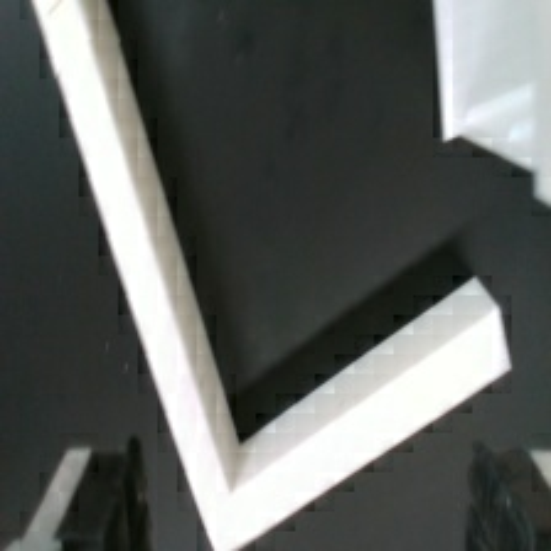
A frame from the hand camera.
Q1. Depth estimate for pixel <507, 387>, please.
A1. roughly 23cm

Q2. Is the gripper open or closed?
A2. The gripper is open, with its fingers wide apart.

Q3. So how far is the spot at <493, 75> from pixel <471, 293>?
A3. roughly 7cm

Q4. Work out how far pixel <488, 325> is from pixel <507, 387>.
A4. roughly 5cm

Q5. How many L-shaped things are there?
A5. Just one.

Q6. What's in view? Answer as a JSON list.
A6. ["white L-shaped object", "white object at the top right", "dark surface", "left gripper finger", "right gripper finger"]

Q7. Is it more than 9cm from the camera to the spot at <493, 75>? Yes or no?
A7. yes

